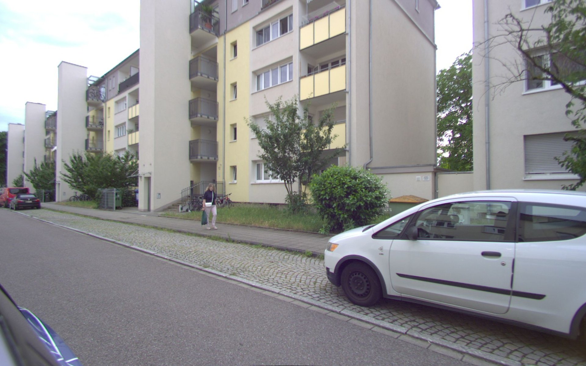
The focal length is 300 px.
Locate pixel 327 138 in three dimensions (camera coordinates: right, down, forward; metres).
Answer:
(1.57, -1.72, 12.44)

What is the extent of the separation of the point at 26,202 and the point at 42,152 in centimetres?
3552

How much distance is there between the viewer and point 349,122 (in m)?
14.4

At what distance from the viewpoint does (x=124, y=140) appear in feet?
108

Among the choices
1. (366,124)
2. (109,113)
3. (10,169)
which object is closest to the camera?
(366,124)

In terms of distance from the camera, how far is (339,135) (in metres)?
13.9

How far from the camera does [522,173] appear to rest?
395 inches

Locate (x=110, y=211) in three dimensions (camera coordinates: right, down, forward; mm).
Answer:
(-12787, 2043, 21947)

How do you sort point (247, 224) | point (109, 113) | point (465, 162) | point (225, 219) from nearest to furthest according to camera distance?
point (247, 224) → point (225, 219) → point (465, 162) → point (109, 113)

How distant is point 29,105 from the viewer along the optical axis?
5216cm

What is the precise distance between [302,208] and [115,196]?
15649 mm

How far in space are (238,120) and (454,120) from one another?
956 inches

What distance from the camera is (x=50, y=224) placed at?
1489cm

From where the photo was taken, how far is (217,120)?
70.9ft

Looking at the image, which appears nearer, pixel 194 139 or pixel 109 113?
pixel 194 139

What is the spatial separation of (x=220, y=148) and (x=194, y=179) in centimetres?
383

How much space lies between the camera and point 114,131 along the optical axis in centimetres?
3549

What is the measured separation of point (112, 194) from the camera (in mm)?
21504

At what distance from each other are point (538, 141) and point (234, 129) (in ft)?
54.5

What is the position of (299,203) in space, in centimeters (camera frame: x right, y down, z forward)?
(48, 88, 1259)

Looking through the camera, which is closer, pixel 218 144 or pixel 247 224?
pixel 247 224

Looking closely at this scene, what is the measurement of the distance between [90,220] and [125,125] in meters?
19.7

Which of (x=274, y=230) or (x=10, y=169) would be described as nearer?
(x=274, y=230)
